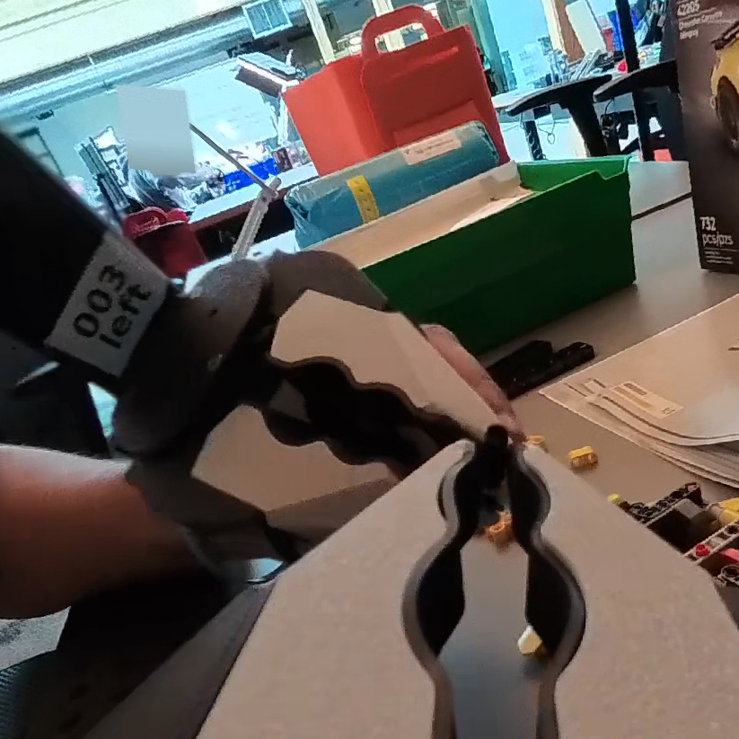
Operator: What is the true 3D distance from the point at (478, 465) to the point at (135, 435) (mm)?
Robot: Around 143 mm.
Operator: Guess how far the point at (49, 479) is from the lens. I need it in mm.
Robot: Around 410 mm.
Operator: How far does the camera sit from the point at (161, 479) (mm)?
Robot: Around 224 mm.
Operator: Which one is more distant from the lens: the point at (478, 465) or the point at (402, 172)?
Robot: The point at (402, 172).
